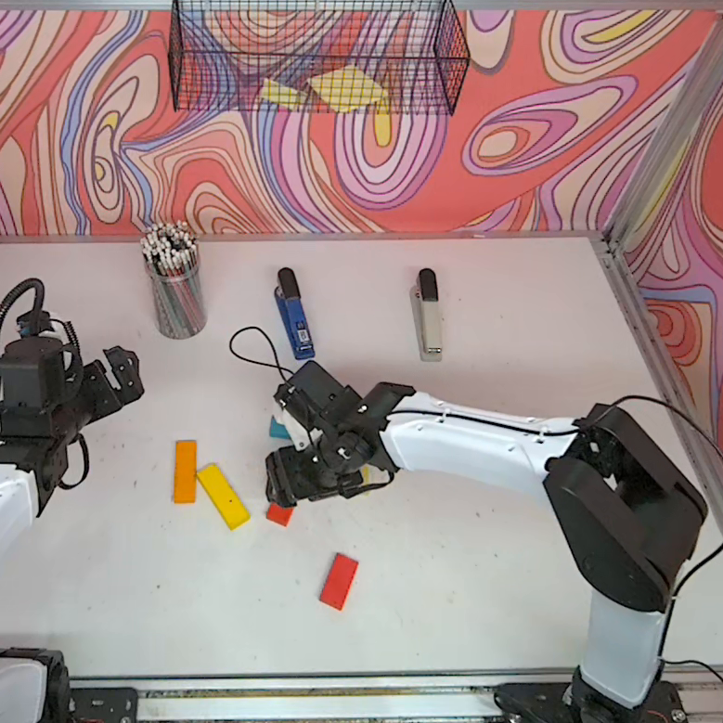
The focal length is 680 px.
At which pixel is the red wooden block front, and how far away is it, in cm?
(334, 592), 83.8 cm
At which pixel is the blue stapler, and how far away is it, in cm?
(289, 292), 109.3 cm
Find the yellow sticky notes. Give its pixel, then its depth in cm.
(350, 90), 92.9 cm
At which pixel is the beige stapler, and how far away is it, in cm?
(423, 297), 108.8 cm
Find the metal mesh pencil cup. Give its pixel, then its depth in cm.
(172, 251), 95.7 cm
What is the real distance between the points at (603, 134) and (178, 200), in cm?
72.1
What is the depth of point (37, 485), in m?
0.605
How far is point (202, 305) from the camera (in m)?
1.111
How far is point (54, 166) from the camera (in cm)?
115.1
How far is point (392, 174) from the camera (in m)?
1.178
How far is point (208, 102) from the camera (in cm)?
107.1
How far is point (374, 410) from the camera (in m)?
0.682
